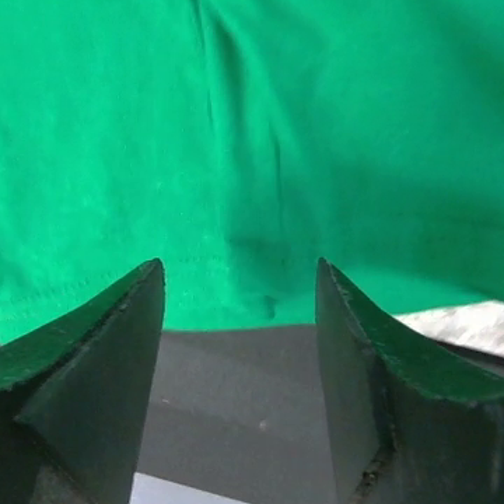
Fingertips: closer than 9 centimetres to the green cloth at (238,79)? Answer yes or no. yes
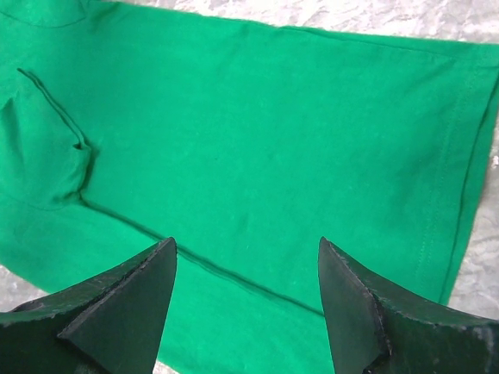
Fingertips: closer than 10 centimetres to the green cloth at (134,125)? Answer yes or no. no
